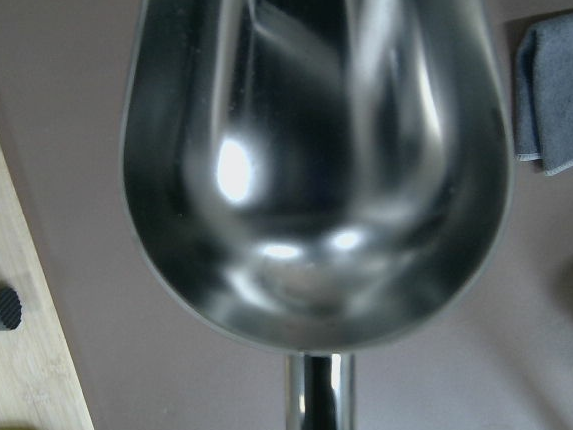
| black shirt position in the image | Not in the image |
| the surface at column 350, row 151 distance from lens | 13.9cm |
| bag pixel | Bag not visible |
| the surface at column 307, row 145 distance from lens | 13.8cm |
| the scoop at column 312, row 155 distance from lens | 13.8cm |
